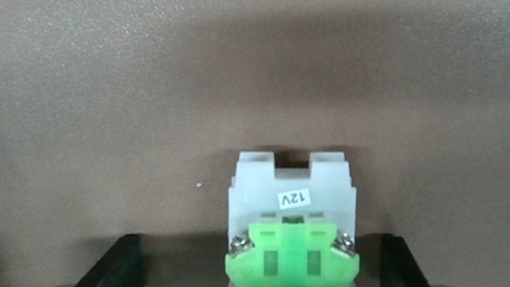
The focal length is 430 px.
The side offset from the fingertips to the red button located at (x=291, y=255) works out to 11 mm to the right.
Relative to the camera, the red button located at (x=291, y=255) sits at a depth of 119 mm.
